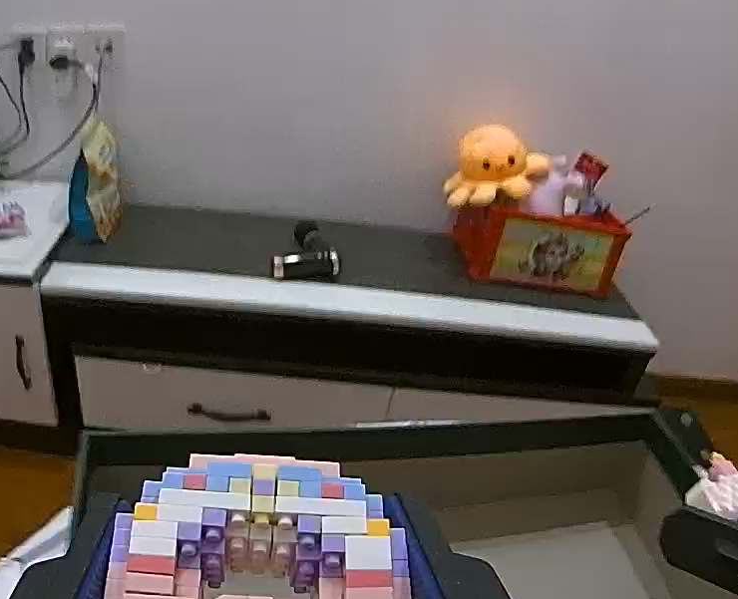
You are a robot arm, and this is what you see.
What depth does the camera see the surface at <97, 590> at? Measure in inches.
3
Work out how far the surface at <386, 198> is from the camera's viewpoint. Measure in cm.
133
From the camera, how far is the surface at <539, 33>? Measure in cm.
118
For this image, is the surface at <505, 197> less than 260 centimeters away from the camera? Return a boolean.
true
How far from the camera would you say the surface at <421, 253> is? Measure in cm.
126
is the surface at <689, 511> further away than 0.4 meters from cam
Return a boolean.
false
